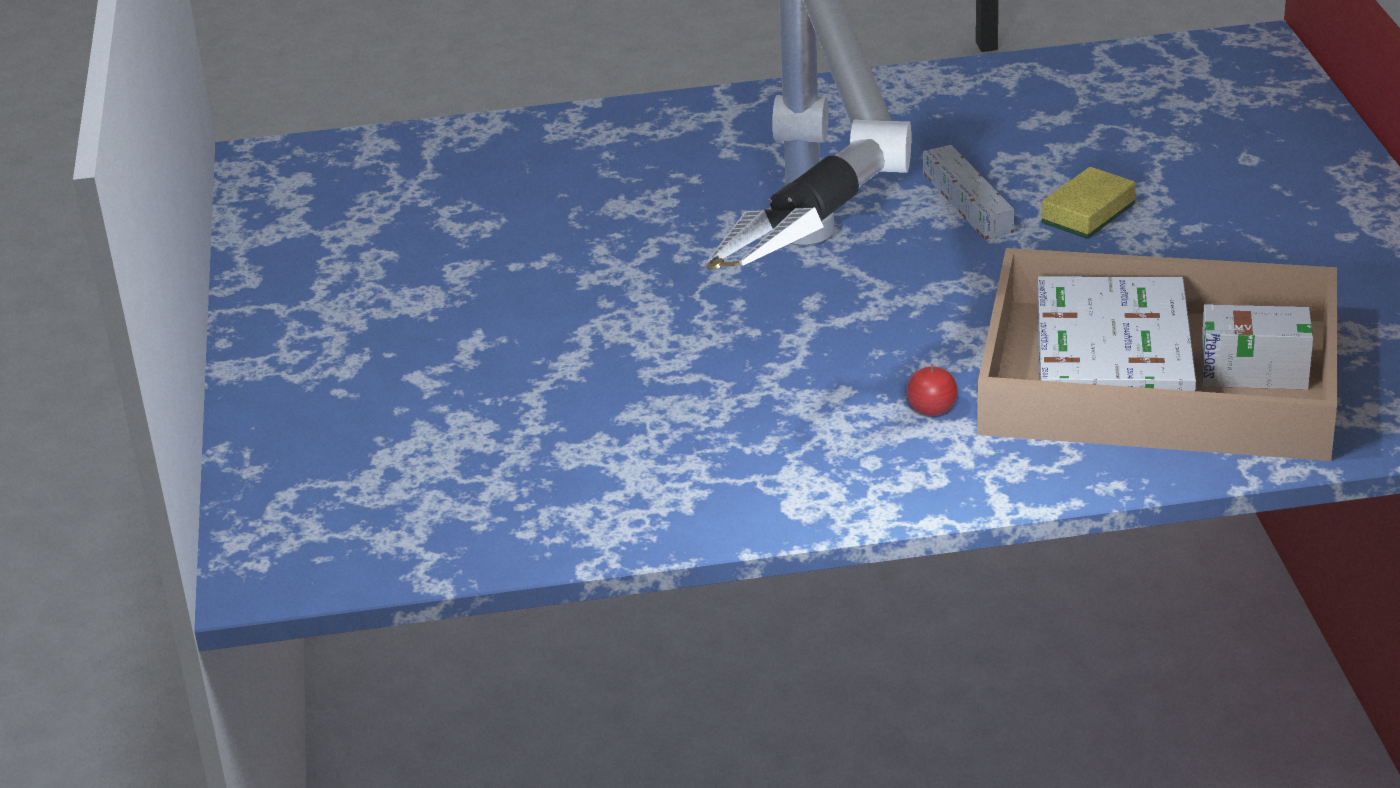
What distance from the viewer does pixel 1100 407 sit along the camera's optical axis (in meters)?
2.852

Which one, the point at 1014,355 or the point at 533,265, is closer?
the point at 1014,355

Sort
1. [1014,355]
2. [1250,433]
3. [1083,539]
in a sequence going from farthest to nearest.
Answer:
[1083,539] > [1014,355] > [1250,433]

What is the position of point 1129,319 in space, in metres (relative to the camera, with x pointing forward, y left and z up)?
(2.977, -0.511, 0.089)

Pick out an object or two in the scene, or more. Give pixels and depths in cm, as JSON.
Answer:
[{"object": "sponge", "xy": [1088, 202], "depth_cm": 327.1}]

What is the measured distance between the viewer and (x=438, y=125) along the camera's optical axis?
3625 mm

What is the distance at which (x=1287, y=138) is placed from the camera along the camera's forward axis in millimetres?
3454

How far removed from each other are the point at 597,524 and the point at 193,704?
0.484m

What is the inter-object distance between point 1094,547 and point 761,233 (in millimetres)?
1539

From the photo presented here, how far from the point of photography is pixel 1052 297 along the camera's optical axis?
3.027m

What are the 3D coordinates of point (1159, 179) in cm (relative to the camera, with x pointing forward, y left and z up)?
(338.0, -62.1, 29.0)

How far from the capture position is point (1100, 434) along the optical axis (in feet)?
9.425

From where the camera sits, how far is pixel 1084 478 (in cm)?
282.7

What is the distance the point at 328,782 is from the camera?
3791mm

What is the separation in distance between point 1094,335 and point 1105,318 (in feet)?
0.132

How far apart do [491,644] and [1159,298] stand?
4.780ft

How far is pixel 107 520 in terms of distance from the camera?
4.382m

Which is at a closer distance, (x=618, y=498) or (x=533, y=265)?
(x=618, y=498)
